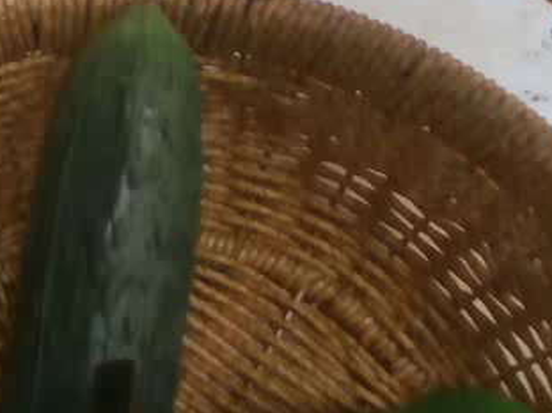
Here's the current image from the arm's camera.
What is the depth value of point (2, 124)?
(A) 28.1 cm (B) 53.6 cm
A
Judging from the image, how far is point (398, 94) from the cucumber @ (121, 206)?
(A) 9.4 cm (B) 89.4 cm (C) 19.9 cm (D) 42.1 cm
A
Determine whether point (316, 272) is positioned farther from the camera than the cucumber @ (121, 206).
(A) Yes (B) No
A
Tell me the distance between point (316, 272) and point (334, 116).
(A) 8.5 cm (B) 4.3 cm
B
